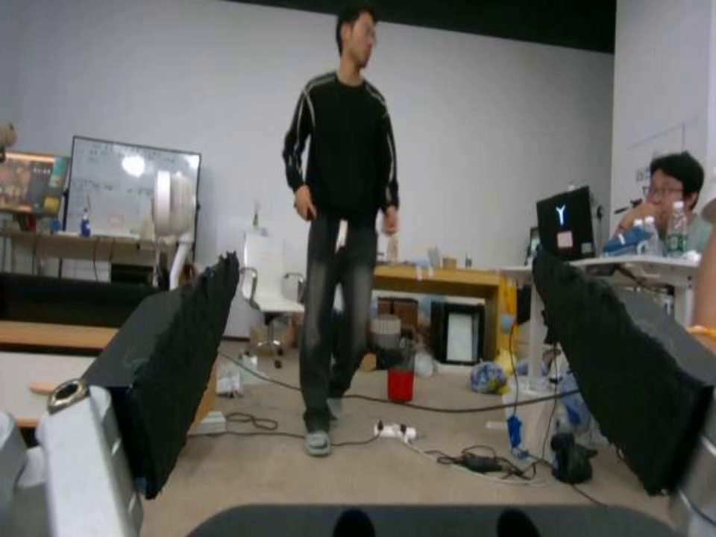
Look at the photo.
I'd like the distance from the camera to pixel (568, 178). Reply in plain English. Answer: From the viewpoint of this photo, pixel (568, 178) is 448cm away.
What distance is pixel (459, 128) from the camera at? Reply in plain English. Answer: From where the picture was taken, pixel (459, 128) is about 441cm away.
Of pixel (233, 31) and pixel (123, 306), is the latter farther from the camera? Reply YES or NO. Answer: NO.
